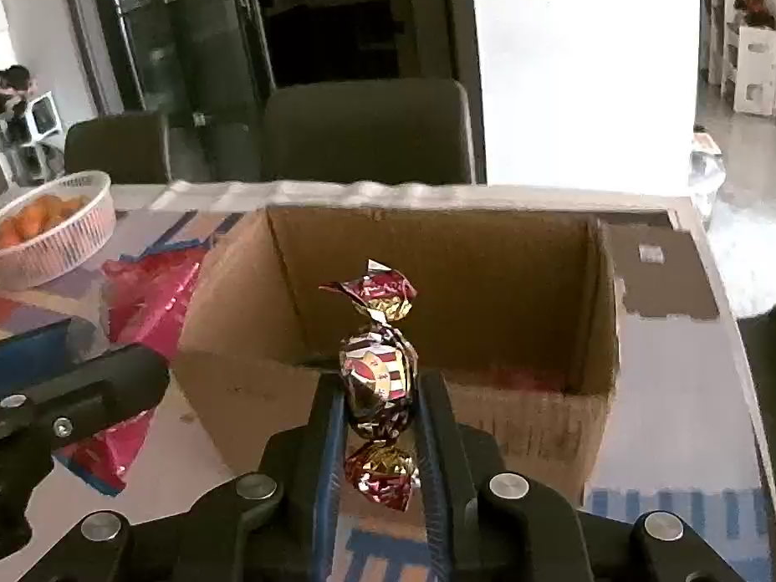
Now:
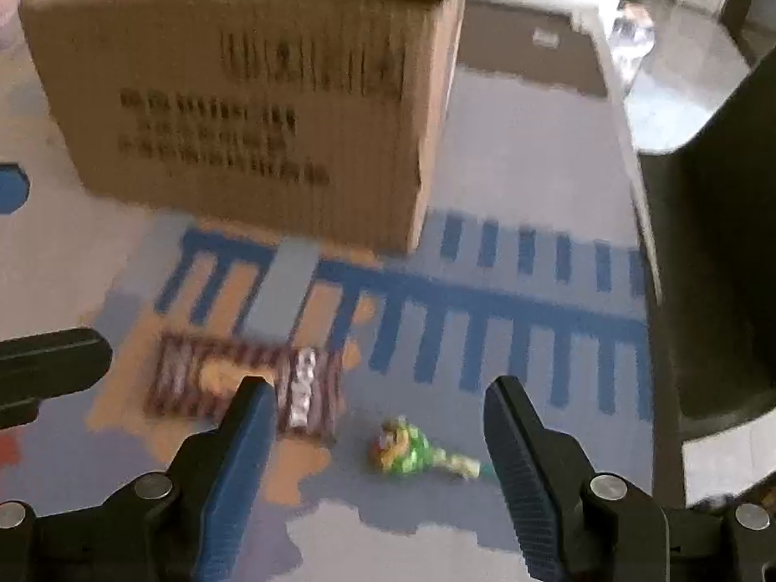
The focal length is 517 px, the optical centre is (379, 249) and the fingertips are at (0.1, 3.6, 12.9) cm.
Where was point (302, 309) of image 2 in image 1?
out of view
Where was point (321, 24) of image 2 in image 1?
[504, 412]
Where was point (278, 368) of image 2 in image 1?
out of view
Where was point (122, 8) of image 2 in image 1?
[288, 375]
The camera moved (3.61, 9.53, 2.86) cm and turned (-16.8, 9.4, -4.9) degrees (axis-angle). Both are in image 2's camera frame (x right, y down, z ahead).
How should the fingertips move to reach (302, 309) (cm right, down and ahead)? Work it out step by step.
Match in image 1: out of view, so can't triangulate
Estimated depth ~ 26.6 cm
Right of the camera = (x - centre x) * depth / focal length = (302 - 379) * 26.6 / 517 = -4.0 cm
Down from the camera = (y - centre y) * depth / focal length = (309 - 249) * 26.6 / 517 = 3.1 cm
Offset = (right, down, depth) - fingertips = (-4.0, 3.1, 26.6) - (0.1, 3.6, 12.9) = (-4.1, -0.5, 13.7) cm
Would closing now pinch that exact spot? no
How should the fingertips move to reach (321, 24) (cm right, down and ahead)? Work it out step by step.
Match in image 1: (504, 412)
Lens distortion: too large to triangulate
Estimated depth ~ 18.6 cm
Right of the camera ~ -2.3 cm
Down from the camera ~ -8.7 cm
Offset = (right, down, depth) - fingertips = (-2.3, -8.7, 18.6) - (0.1, 3.6, 12.9) = (-2.4, -12.3, 5.7) cm
Would closing now pinch that exact spot? no
